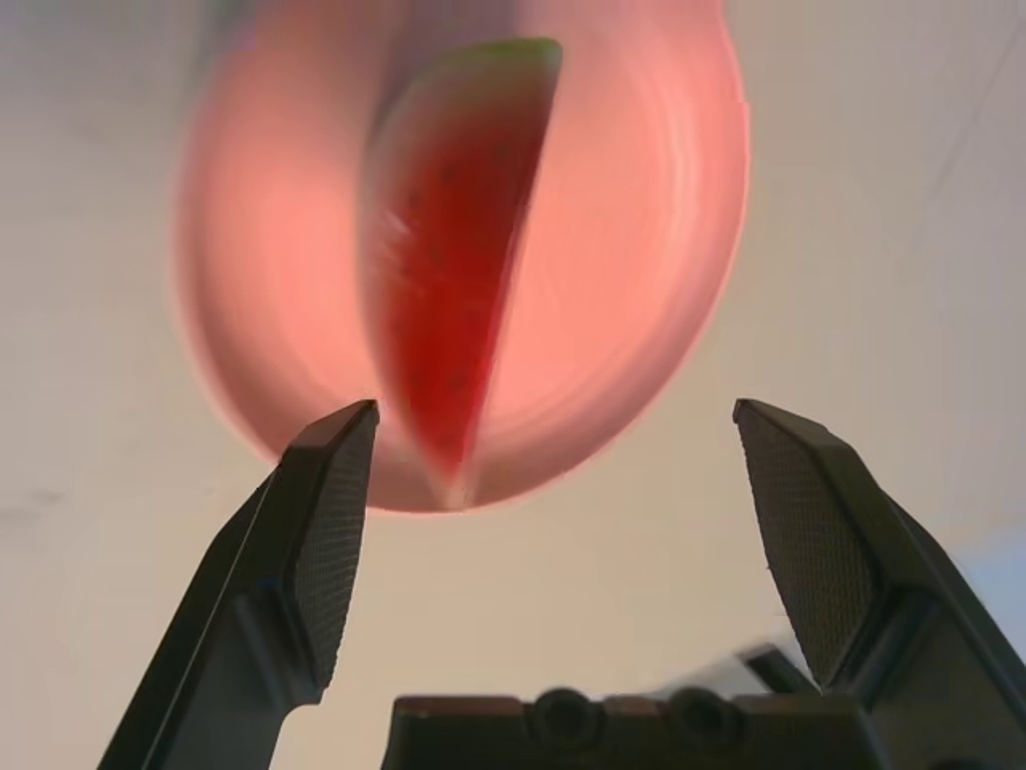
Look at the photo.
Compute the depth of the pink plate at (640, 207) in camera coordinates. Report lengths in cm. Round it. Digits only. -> 24
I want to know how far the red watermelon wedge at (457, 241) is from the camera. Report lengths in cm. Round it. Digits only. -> 21
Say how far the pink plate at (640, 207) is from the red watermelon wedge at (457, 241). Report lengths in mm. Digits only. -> 74
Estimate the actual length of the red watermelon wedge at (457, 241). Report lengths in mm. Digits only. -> 121
